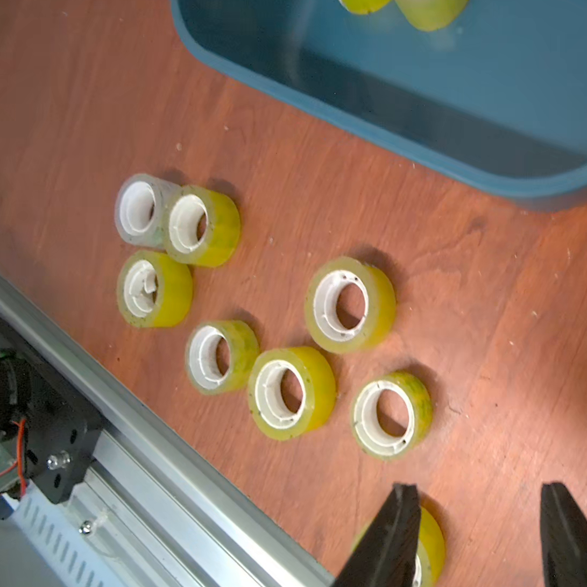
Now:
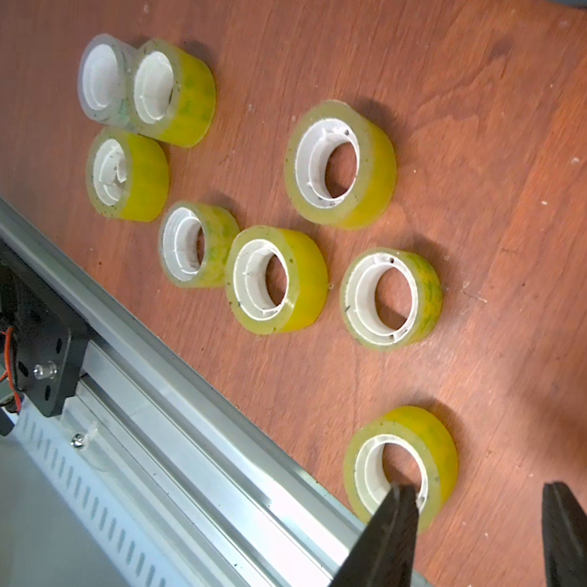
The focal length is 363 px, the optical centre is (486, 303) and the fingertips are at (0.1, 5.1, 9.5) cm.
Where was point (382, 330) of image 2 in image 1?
[383, 439]
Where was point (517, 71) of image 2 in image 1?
[490, 242]
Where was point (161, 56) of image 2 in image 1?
[196, 198]
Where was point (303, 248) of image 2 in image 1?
[317, 369]
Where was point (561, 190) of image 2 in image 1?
[524, 334]
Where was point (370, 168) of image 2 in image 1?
[377, 313]
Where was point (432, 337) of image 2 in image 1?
[424, 443]
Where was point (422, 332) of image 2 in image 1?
[416, 442]
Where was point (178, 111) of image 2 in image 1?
[209, 244]
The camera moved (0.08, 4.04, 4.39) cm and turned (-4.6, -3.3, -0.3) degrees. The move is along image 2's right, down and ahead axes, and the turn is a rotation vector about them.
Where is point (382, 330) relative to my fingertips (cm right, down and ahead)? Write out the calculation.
In image 1: (383, 439)
Lens distortion: small, but non-square pixels can throw off triangulation
Depth ≈ 15.3 cm
Right of the camera = (x − centre x) × depth ÷ focal length = (382 − 486) × 15.3 ÷ 363 = -4.4 cm
Down from the camera = (y − centre y) × depth ÷ focal length = (330 − 303) × 15.3 ÷ 363 = 1.1 cm
Offset = (right, down, depth) − fingertips = (-4.4, 1.1, 15.3) − (0.1, 5.1, 9.5) = (-4.5, -4.0, 5.8) cm
Between the fingers? no
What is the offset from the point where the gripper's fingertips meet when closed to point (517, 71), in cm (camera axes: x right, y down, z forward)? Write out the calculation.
In image 1: (490, 242)
Lens distortion: small
With the camera's turn undone = (490, 242) rotated by (4.6, 3.3, 0.3) degrees = (512, 211)
Disparity in y = 211 − 71 = 140 px
Pixels from centre = 211 − 303 = -92 px
Depth = (focal length × move down − pixels from centre × move ahead) ÷ disparity = (363 × 4.04 − (-92) × 4.39) ÷ 140 = (1466.52 − (-403.88)) ÷ 140 = 1870.4 ÷ 140 = 13.4 cm
Right of the camera ≈ 1.2 cm
Down from the camera ≈ -8.0 cm
Offset = (right, down, depth) − fingertips = (1.2, -8.0, 13.4) − (0.1, 5.1, 9.5) = (1.1, -13.1, 3.9) cm
Between the fingers? no
